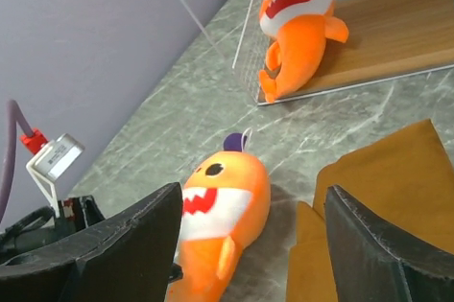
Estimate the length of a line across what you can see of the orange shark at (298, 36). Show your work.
True span ≈ 12.2 cm
Opposite edges: (268, 36), (347, 36)
Span in the image = 347 - 268 = 79 px
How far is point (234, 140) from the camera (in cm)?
52.9
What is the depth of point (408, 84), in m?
0.49
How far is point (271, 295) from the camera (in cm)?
41.7
